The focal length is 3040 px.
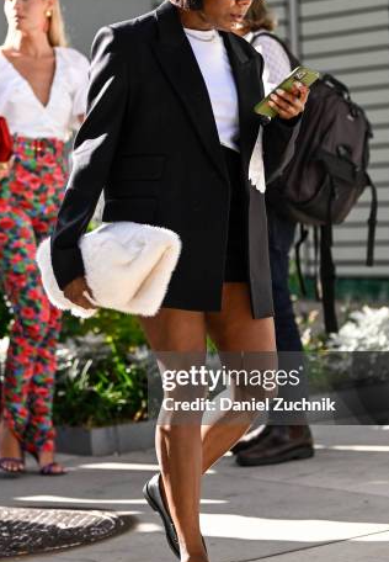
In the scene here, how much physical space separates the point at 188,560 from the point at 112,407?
20.3ft

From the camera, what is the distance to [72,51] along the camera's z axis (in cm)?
1388

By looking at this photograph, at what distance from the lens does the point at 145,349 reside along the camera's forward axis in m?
15.8

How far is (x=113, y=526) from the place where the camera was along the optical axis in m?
10.9

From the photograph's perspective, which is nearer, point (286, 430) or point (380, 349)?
point (286, 430)

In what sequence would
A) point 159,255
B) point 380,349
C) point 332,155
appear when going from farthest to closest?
point 380,349, point 332,155, point 159,255

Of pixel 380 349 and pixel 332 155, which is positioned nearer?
pixel 332 155

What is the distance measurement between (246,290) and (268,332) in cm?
17

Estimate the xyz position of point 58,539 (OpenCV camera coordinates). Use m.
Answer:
(-0.47, 0.90, 10.58)

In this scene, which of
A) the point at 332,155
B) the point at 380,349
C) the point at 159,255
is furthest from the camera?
the point at 380,349

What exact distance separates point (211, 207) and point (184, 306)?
31 centimetres

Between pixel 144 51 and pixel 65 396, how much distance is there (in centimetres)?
641

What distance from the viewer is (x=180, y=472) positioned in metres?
8.57

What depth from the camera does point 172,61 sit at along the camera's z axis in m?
8.70

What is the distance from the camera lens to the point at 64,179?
1368 cm

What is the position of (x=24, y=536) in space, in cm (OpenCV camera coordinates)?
(-60, 90, 1073)

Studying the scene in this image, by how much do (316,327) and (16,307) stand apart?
596 cm

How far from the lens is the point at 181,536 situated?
8669 mm

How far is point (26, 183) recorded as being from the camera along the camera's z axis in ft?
43.6

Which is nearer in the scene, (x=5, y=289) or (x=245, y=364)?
(x=245, y=364)

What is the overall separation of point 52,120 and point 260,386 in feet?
15.2

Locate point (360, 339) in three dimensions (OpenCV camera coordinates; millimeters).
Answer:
(923, 326, 16971)

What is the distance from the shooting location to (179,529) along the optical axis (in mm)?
8661
